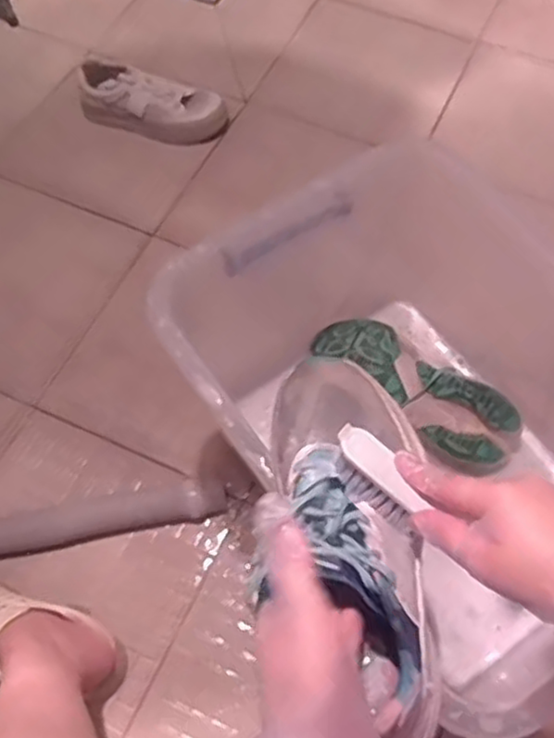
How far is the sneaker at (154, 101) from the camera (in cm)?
109.1
